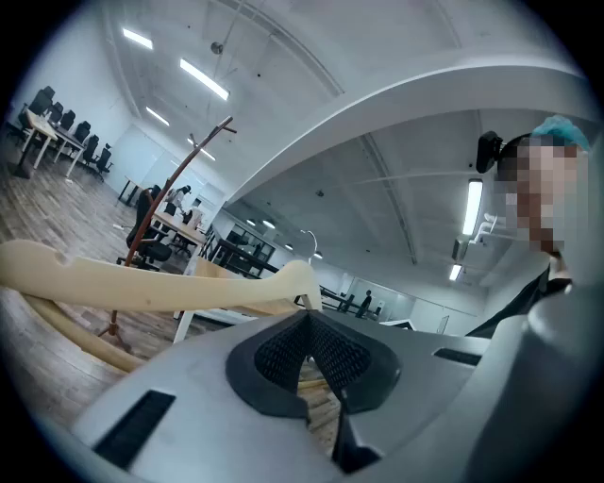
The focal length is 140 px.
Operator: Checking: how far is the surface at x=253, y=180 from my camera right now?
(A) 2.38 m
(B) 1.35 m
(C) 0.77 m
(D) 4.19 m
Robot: A
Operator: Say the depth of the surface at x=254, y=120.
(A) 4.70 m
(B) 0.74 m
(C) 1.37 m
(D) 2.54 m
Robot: D
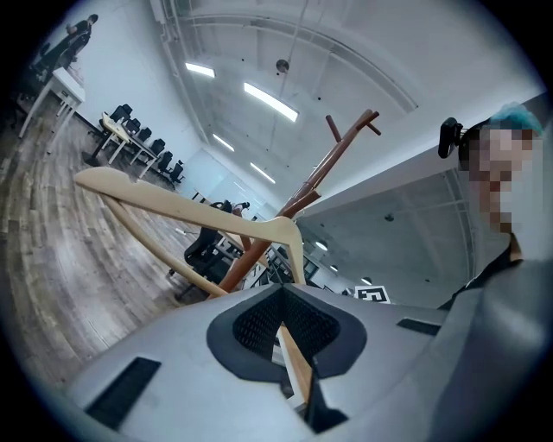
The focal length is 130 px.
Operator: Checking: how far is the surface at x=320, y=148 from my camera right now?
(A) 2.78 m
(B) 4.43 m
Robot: A
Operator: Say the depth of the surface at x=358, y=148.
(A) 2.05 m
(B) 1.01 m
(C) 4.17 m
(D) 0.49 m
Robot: A
